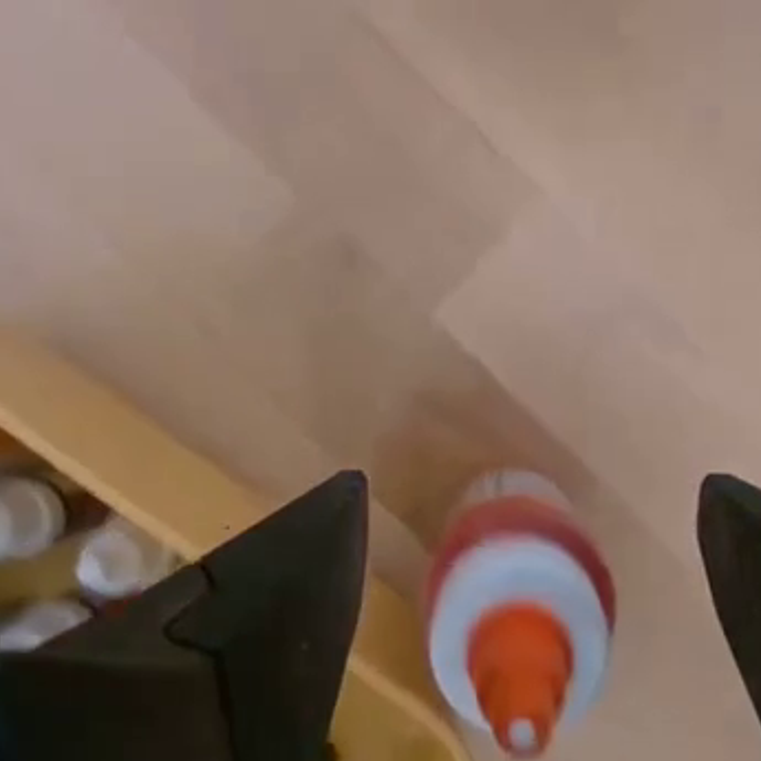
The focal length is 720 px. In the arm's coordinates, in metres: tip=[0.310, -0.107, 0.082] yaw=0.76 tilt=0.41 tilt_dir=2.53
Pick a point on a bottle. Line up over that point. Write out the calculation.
Bottle: pixel (517, 583)
Where the gripper would land: (542, 506)
Error right in the image ≈ -0.003 m
Error up in the image ≈ -0.011 m
Image right, in the arm's axes = (cos(yaw), sin(yaw)) = (cos(0.76), sin(0.76)) = (0.725, 0.689)
Image up, in the arm's axes = (-sin(yaw), cos(yaw)) = (-0.689, 0.725)
Move = error right × image right + error up × image up = -0.003 × (0.725, 0.689) + (-0.011) × (-0.689, 0.725) = (0.005, -0.010) m
Goal = tip + move = (0.310, -0.107) + (0.005, -0.010) = (0.315, -0.117) m
Length of the move = √(0.005² + (-0.010)²) = 0.011 m
Lined up before the move (within 0.02 m)? 0.011 < 0.02, so yes
